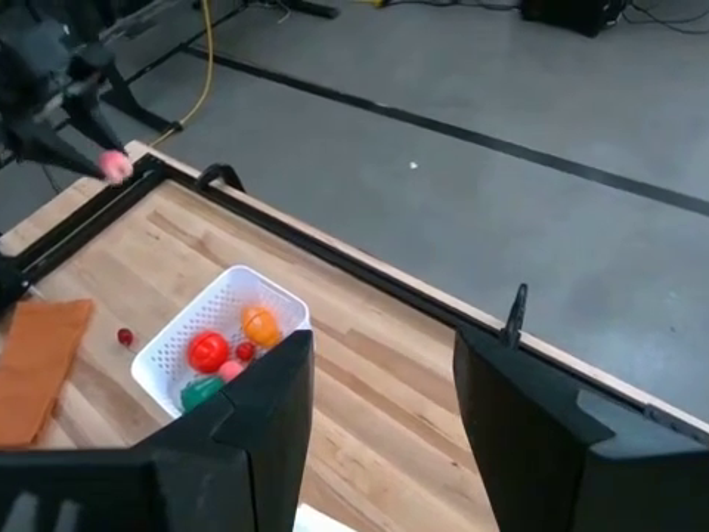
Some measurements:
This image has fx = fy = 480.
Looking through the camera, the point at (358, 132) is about 2.38 metres away.
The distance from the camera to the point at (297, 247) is 0.76 metres.
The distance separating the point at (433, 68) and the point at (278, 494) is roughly 2.83 metres.
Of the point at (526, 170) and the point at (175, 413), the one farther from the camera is the point at (526, 170).
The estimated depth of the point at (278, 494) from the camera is 0.07 metres.
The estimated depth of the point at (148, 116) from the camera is 2.76 metres.
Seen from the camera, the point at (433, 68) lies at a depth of 2.64 metres.
